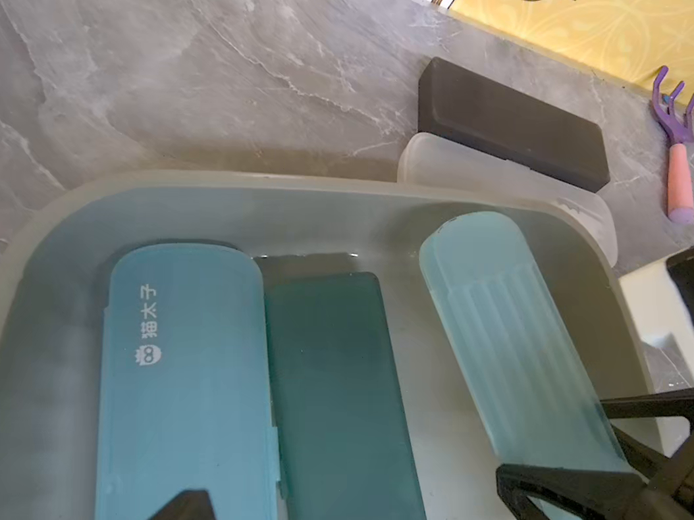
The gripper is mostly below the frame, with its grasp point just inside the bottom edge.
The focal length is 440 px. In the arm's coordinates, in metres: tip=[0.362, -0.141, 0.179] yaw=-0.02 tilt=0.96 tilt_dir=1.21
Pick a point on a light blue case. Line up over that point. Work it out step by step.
Light blue case: pixel (184, 409)
Spot straight below the gripper: (281, 492)
Offset right in the picture ≈ -0.051 m
Offset up in the picture ≈ 0.035 m
Picture right, in the arm's axes = (cos(yaw), sin(yaw)) = (cos(-0.02), sin(-0.02)) = (1.000, -0.020)
Picture up, in the arm's axes = (-sin(yaw), cos(yaw)) = (0.020, 1.000)
Move = offset right · picture right + offset up · picture up = -0.051 · (1.000, -0.020) + 0.035 · (0.020, 1.000) = (-0.050, 0.036) m
New position = tip + move = (0.362, -0.141) + (-0.050, 0.036) = (0.312, -0.105) m
Distance to move = √((-0.050)² + 0.036²) = 0.062 m
Lined up to begin with (within 0.02 m)? 0.062 ≥ 0.02, so no
